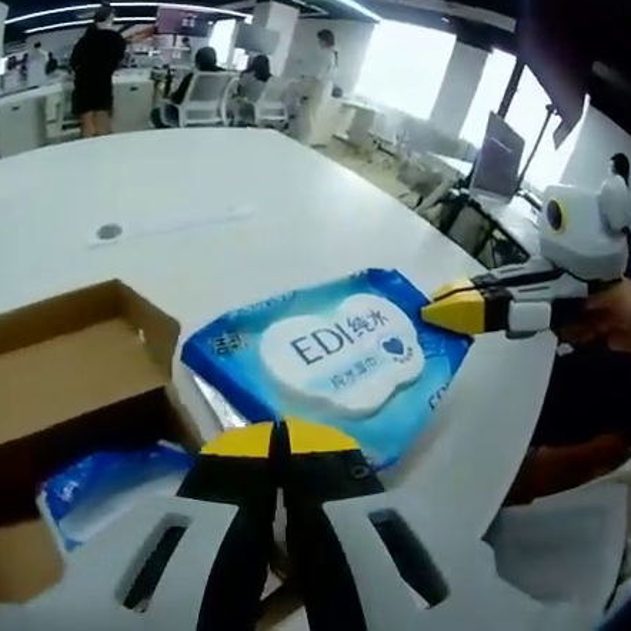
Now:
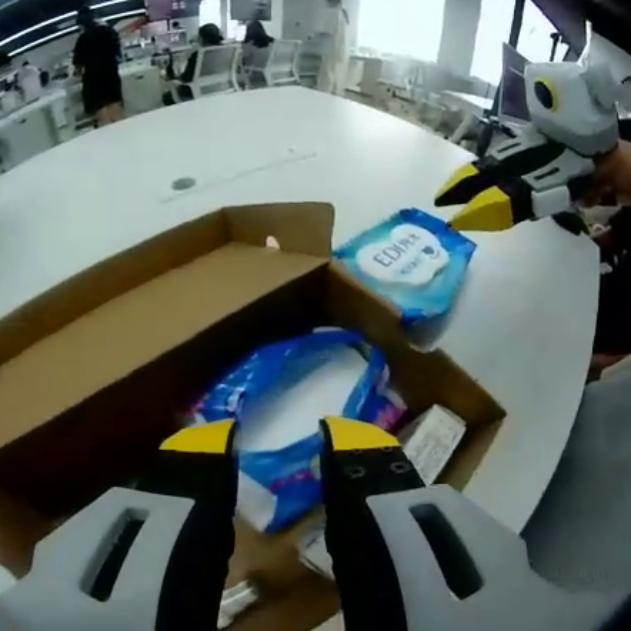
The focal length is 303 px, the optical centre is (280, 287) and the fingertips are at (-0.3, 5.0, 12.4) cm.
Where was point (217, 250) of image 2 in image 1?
[104, 323]
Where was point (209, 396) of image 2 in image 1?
[51, 481]
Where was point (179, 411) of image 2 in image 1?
[36, 482]
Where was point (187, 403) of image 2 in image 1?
[40, 478]
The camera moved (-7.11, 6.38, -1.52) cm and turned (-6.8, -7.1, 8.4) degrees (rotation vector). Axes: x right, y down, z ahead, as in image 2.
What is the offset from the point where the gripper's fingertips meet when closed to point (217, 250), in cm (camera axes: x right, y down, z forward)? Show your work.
In image 1: (104, 323)
Lens distortion: too large to triangulate
Depth ≈ 30.2 cm
Right of the camera ≈ -6.4 cm
Down from the camera ≈ -3.8 cm
Offset = (right, down, depth) - fingertips = (-6.4, -3.8, 30.2) - (-0.3, 5.0, 12.4) = (-6.1, -8.8, 17.8) cm
Is that point where the fingertips would close? no
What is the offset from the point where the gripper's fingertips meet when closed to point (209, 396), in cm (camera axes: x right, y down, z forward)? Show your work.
In image 1: (51, 481)
Lens distortion: too large to triangulate
Depth ≈ 17.3 cm
Right of the camera ≈ -4.4 cm
Down from the camera ≈ 6.6 cm
Offset = (right, down, depth) - fingertips = (-4.4, 6.6, 17.3) - (-0.3, 5.0, 12.4) = (-4.1, 1.6, 4.9) cm
Is that point where the fingertips would close? no
